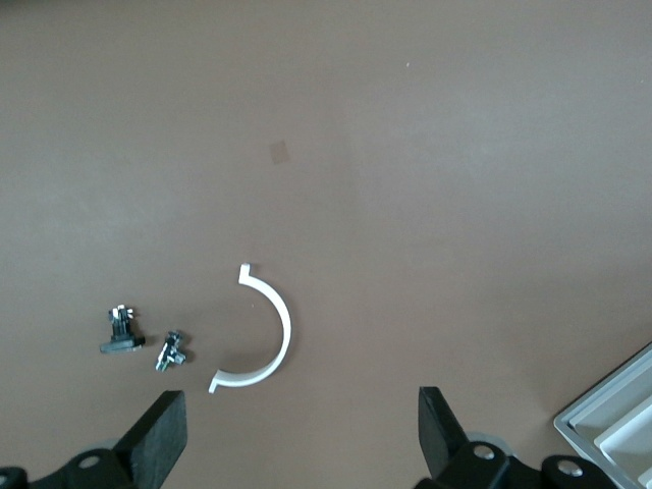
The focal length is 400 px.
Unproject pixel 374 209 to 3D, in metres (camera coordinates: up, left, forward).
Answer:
(0.056, -0.064, 0.563)

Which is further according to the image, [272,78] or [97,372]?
[97,372]

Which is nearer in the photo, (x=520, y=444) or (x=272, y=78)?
(x=272, y=78)

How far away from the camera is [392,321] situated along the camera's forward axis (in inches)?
22.74

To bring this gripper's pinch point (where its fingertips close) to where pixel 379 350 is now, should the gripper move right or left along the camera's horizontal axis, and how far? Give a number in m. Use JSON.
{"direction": "right", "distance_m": 0.084}

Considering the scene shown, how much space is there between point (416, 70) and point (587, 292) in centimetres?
40.1

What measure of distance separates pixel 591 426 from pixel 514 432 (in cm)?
10.1

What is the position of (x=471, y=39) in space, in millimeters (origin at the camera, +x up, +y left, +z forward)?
(288, -195, 537)

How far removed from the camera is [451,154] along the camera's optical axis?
553 mm

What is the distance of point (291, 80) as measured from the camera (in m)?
0.549

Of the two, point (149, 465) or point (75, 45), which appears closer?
point (149, 465)

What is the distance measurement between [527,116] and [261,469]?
2.130 feet

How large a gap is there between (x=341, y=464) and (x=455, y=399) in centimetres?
19.9

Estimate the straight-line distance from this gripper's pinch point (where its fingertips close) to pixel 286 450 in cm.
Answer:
50.4

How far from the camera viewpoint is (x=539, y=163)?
0.551m

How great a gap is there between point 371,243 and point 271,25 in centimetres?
33.3

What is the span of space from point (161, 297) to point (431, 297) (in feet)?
1.301

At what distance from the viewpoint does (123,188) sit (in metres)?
0.569

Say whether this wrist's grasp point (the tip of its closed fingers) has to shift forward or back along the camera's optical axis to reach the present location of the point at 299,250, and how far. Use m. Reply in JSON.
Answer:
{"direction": "forward", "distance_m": 0.406}

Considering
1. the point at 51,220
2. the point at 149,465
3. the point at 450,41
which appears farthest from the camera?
the point at 51,220

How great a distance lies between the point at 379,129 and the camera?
21.74 inches

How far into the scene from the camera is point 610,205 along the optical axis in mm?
553

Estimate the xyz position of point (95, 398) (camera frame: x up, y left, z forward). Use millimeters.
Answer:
(-230, 358, 599)

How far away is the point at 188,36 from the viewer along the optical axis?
0.546m

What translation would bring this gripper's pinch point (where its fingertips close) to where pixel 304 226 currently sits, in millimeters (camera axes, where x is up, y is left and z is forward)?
(94, 26, 403)

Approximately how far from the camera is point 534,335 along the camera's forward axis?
57.4 centimetres

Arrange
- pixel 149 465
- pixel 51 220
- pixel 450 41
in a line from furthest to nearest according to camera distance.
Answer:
1. pixel 51 220
2. pixel 450 41
3. pixel 149 465
